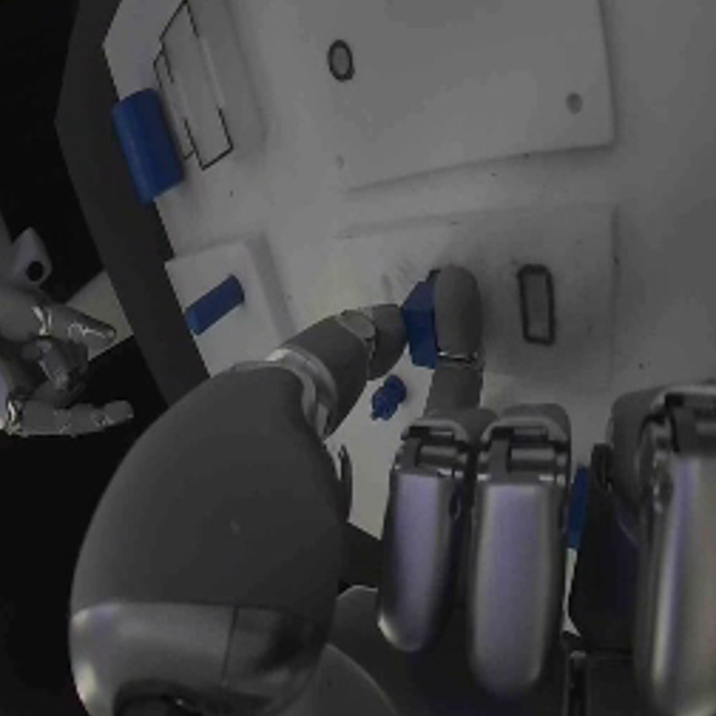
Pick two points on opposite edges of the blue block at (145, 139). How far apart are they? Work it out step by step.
Physical size ≈ 6.0 cm
Opposite edges: (131, 94), (162, 191)
Size in pixels = √((162 − 131)² + (191 − 94)²) = 102 px
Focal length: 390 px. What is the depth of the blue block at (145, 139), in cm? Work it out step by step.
Depth = focal length × physical size / size in pixels = 390 × 6.0 / 102 = 22.9 cm
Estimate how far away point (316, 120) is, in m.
0.146
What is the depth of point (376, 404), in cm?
19.8
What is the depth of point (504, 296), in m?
0.132
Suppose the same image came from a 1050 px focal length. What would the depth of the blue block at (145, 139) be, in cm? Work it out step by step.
Depth = focal length × physical size / size in pixels = 1050 × 6.0 / 102 = 61.8 cm
